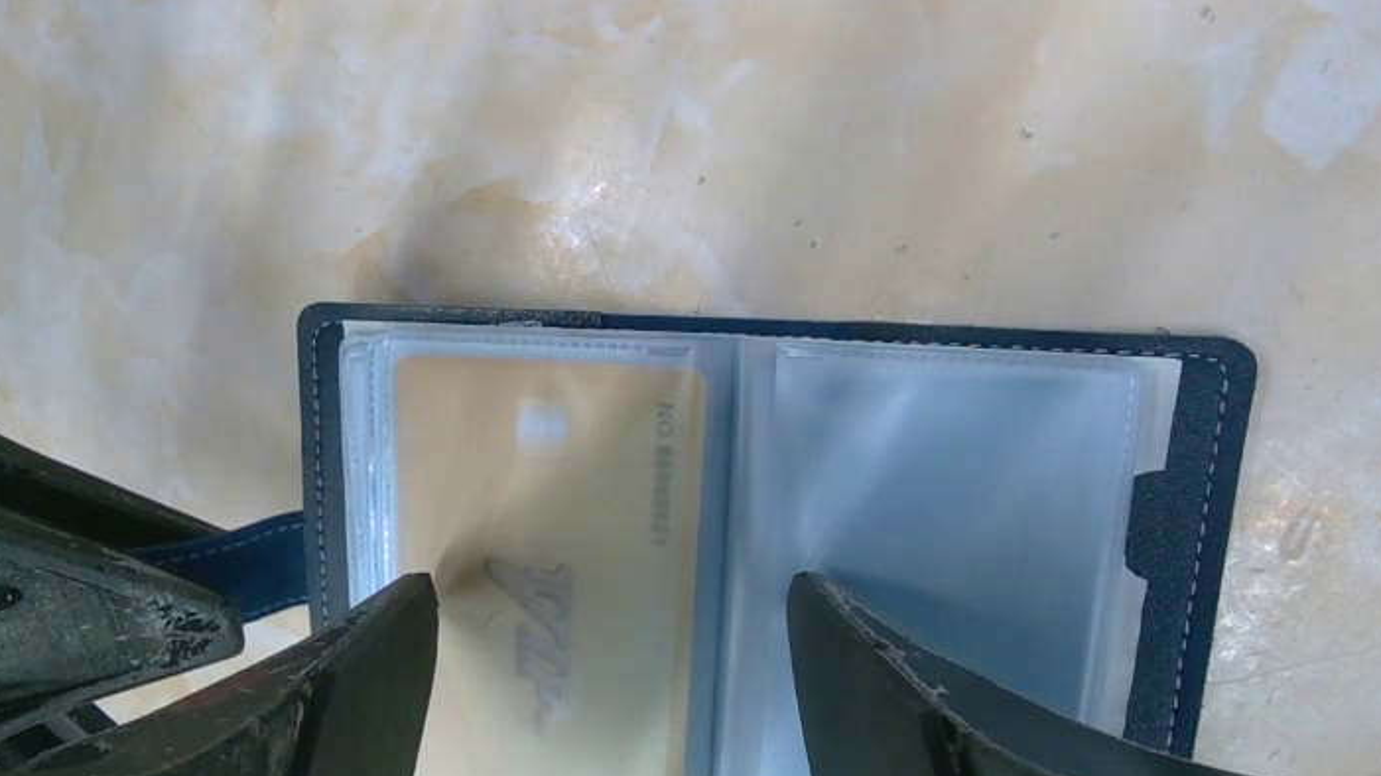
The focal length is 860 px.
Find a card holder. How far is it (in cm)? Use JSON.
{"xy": [962, 469], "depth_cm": 13.5}
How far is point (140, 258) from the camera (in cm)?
20.3
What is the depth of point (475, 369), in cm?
14.7
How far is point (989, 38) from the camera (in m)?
0.128
